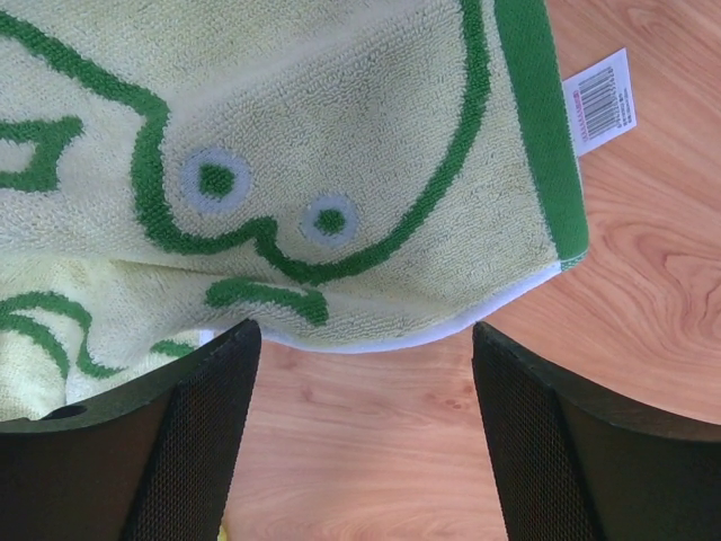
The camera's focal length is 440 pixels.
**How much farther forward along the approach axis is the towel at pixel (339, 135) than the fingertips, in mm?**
43 mm

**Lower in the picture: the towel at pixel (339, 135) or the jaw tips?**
The jaw tips

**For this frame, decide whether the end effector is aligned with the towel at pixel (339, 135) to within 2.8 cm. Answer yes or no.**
No

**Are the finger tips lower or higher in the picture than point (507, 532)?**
Higher

